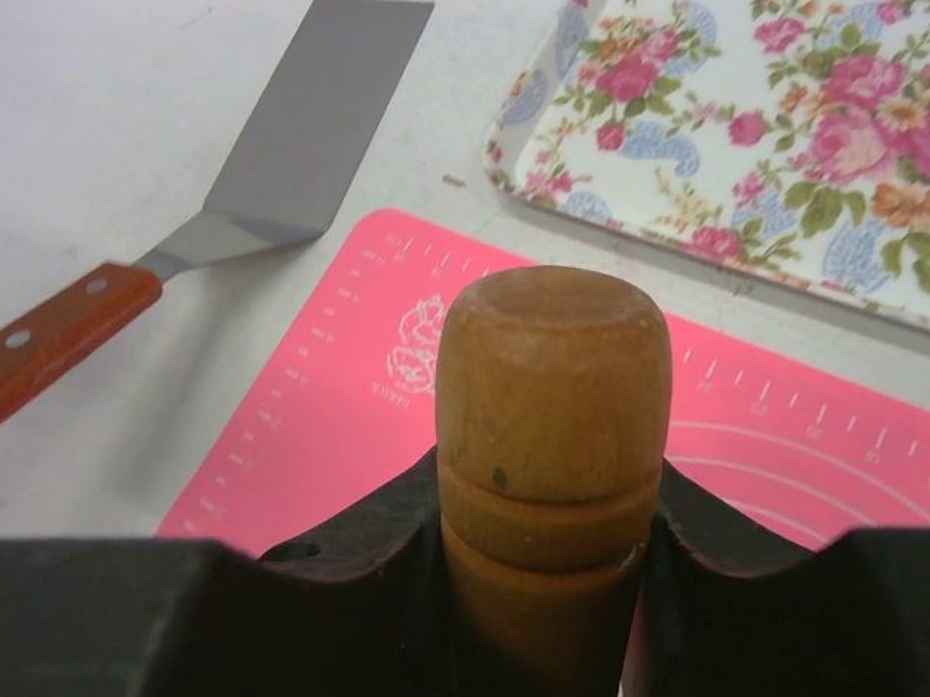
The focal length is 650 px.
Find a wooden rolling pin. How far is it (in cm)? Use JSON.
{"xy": [552, 361], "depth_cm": 6.4}
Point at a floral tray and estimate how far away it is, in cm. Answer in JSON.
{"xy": [917, 155], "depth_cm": 23.4}
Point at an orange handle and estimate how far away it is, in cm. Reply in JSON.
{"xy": [5, 371], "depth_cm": 19.3}
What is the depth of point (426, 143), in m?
0.286
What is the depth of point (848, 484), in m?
0.202
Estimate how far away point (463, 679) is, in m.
0.098
